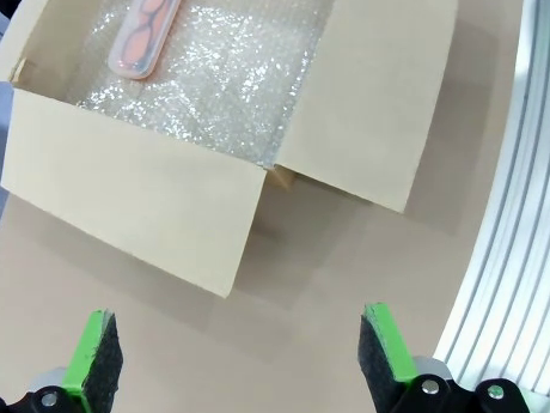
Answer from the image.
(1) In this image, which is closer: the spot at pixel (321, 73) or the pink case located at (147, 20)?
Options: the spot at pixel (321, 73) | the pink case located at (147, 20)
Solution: the spot at pixel (321, 73)
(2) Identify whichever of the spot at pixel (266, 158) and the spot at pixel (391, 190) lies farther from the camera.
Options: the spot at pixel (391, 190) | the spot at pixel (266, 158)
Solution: the spot at pixel (266, 158)
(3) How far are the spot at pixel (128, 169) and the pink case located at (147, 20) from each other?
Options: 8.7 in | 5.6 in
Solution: 8.7 in
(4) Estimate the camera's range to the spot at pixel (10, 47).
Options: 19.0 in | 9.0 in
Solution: 19.0 in
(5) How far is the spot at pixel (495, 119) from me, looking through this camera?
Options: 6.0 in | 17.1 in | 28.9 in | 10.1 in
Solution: 17.1 in
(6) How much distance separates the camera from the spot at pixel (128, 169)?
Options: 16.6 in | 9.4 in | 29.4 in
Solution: 16.6 in
